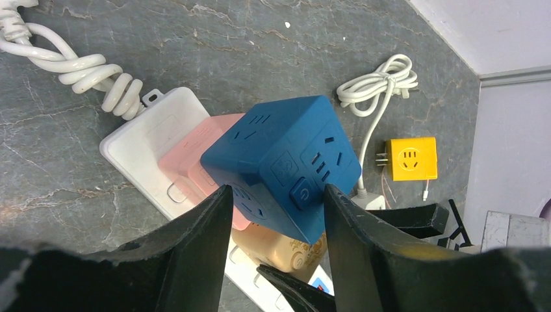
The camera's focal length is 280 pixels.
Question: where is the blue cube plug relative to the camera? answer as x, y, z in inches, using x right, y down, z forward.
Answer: (0.0, 0.0, 5.1)

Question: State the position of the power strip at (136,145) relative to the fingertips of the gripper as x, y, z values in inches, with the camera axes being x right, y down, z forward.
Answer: (-3.9, -1.0, 1.9)

